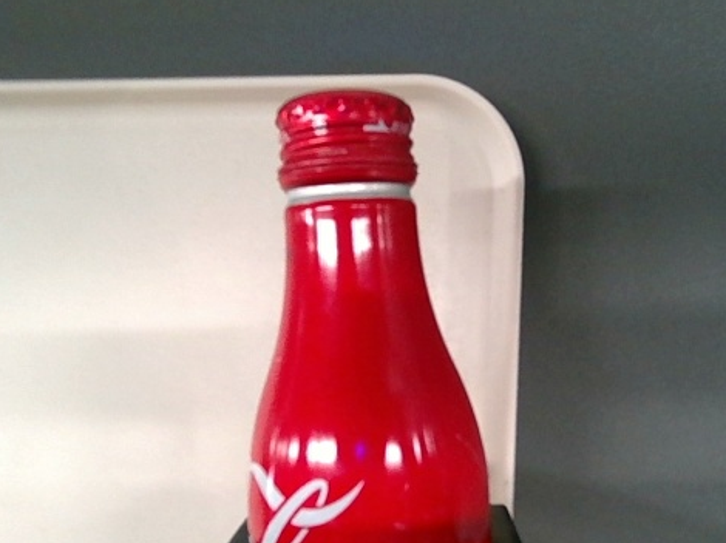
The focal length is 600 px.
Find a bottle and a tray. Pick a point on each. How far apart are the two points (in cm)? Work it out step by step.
Bottle: at (368, 519), depth ≈ 10.5 cm
Tray: at (98, 246), depth ≈ 22.0 cm
Offset across the image ≈ 12.6 cm
Depth offset = 22.0 − 10.5 = 11.5 cm
Distance = √(offset across the image² + depth offset²) = √(12.6² + 11.5²) = 17.1 cm
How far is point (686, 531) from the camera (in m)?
0.21
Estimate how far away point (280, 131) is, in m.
0.12
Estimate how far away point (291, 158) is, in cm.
11.2
